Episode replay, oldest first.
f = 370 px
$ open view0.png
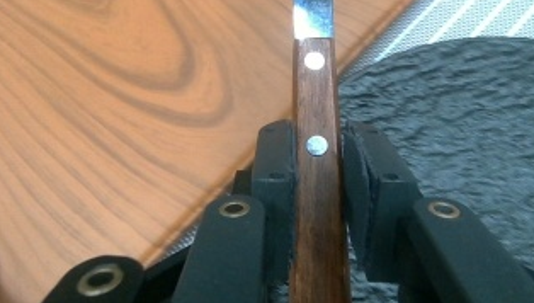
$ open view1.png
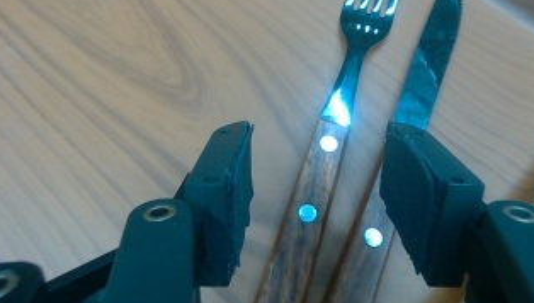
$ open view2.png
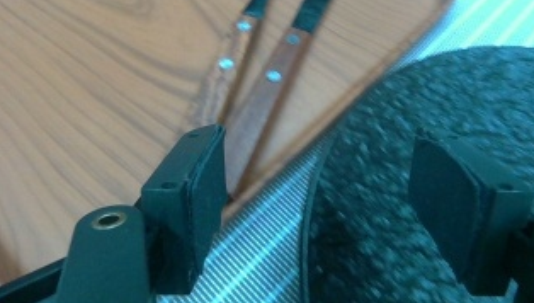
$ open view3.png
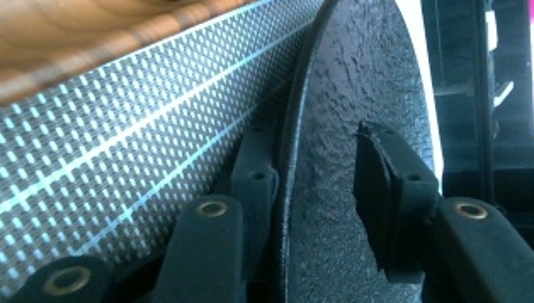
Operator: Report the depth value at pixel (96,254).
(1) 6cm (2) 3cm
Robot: 1
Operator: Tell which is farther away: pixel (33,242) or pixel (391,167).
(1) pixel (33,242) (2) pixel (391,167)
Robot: 2
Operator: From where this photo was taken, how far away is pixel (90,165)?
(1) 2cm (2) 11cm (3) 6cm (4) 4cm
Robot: 3
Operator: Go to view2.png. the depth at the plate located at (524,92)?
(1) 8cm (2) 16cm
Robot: 2
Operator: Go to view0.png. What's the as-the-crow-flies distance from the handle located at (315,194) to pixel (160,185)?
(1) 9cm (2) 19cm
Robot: 1
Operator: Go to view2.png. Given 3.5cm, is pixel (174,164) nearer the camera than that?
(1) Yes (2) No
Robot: 2
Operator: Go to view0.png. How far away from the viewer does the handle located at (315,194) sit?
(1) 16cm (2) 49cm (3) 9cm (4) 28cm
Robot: 3
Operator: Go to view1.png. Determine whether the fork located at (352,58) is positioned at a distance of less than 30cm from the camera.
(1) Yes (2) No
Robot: 1
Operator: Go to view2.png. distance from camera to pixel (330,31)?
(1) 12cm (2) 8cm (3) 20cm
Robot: 3
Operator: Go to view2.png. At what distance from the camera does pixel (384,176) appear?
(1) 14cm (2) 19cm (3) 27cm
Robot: 1
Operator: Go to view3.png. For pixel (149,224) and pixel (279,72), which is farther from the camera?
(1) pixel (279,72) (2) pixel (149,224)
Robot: 1
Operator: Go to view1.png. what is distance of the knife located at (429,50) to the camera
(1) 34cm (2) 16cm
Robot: 2
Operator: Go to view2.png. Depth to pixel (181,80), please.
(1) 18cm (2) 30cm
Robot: 1
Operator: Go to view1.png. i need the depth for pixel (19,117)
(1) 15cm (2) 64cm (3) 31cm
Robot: 1
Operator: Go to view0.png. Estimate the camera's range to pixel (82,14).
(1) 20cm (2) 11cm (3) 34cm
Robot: 1
